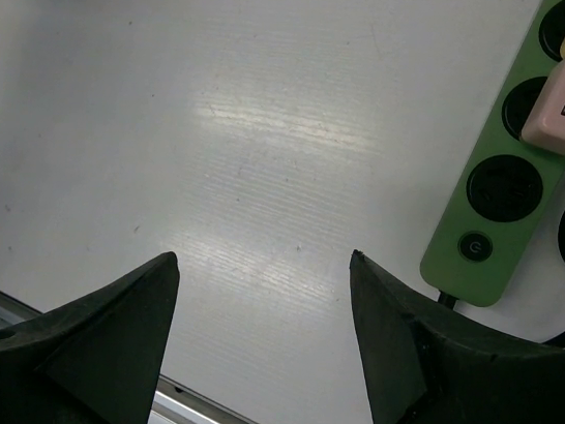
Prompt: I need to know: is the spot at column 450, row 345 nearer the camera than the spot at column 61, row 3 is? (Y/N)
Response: Y

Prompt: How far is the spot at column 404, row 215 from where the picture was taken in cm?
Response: 26.6 centimeters

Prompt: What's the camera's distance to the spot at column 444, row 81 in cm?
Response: 25.8 centimeters

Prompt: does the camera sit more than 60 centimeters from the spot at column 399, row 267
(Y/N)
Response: N

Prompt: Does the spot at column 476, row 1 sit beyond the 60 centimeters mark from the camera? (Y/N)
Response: N

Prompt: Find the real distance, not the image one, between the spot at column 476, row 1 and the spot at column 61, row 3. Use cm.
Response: 35.8 centimeters

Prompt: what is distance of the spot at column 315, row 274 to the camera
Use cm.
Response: 28.7 centimeters

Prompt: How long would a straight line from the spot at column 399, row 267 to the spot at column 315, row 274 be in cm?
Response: 5.8 centimeters

